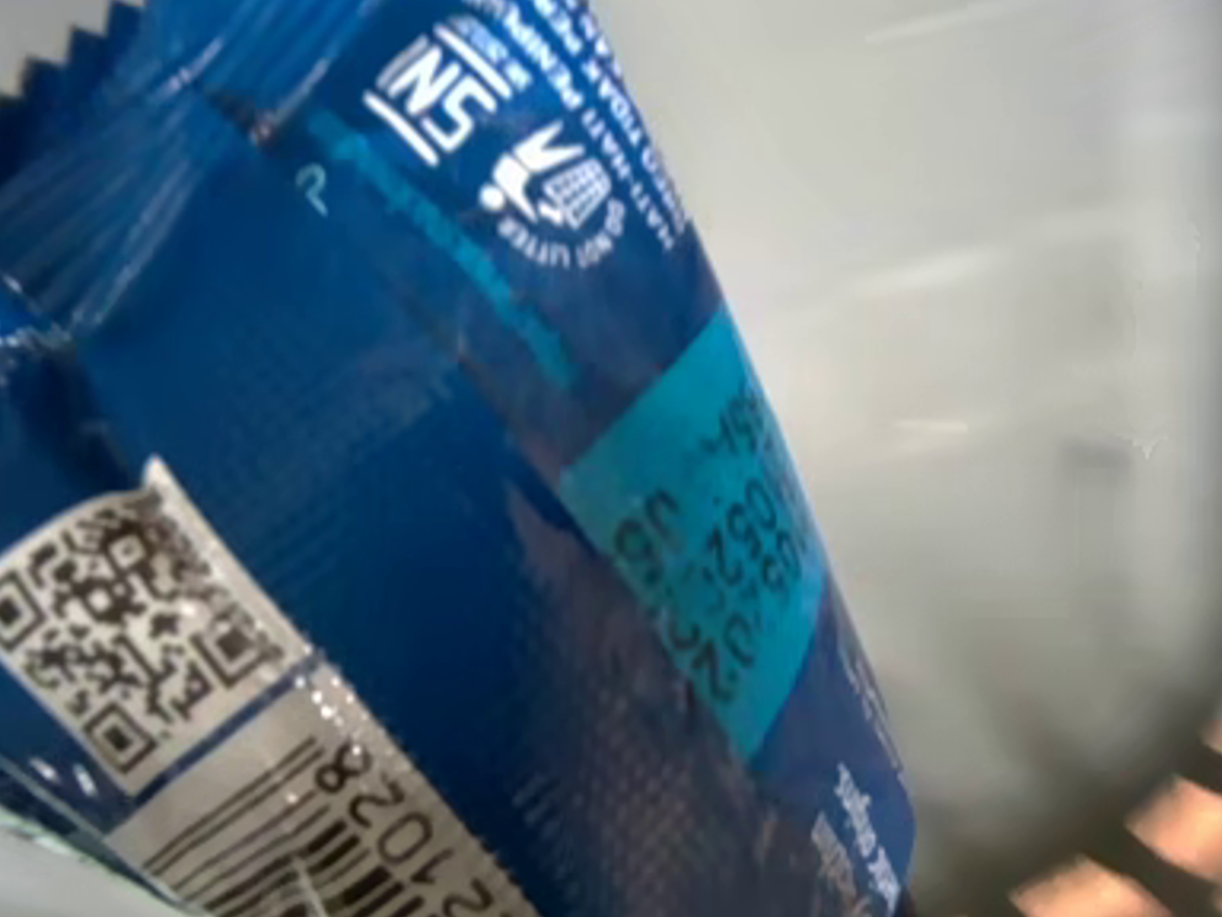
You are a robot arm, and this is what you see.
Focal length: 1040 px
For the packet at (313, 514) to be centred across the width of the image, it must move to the right.
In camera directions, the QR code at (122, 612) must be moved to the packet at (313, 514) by 0.9 cm right, 0.5 cm up and 0.2 cm forward.
